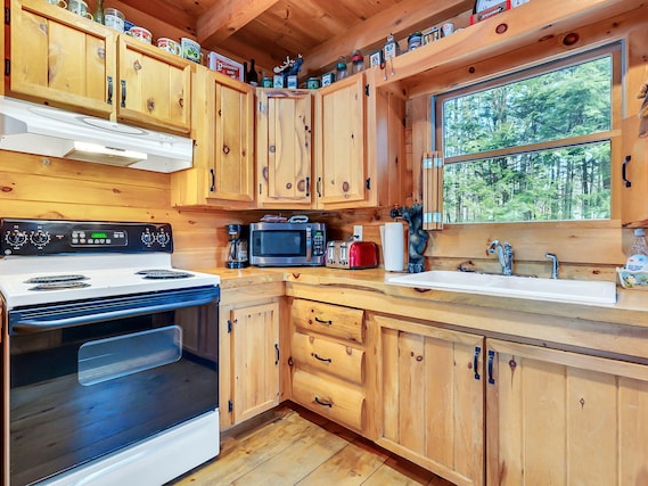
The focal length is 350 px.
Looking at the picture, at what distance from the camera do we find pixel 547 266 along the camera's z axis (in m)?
1.65

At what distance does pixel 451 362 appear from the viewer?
1411mm

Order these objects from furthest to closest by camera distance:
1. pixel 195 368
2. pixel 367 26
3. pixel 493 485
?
pixel 367 26 → pixel 195 368 → pixel 493 485

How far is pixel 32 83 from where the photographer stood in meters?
1.47

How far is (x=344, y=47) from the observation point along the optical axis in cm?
243

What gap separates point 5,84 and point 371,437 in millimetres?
2225

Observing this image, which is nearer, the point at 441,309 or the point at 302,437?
the point at 441,309

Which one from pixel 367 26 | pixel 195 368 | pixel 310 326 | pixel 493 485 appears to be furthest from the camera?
pixel 367 26

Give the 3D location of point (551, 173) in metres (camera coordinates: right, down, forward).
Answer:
(1.15, -0.35, 1.72)

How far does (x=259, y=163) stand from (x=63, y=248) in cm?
116

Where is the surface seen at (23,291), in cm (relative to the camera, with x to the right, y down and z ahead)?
(-104, 17, 122)

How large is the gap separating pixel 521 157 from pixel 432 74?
0.71 metres

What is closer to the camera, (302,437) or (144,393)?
(144,393)

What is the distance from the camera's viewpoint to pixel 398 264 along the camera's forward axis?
2.06m

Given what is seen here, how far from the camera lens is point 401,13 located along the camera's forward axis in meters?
2.12

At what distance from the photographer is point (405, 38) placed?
2209 mm

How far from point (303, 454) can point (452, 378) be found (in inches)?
34.3

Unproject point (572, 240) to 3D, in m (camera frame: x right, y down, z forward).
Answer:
(1.15, -0.01, 1.58)

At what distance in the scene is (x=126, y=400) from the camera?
139 cm

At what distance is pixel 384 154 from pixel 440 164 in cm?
33

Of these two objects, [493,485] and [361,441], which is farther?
[361,441]

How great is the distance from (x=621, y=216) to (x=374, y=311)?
1.14 meters

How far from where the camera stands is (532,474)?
121cm
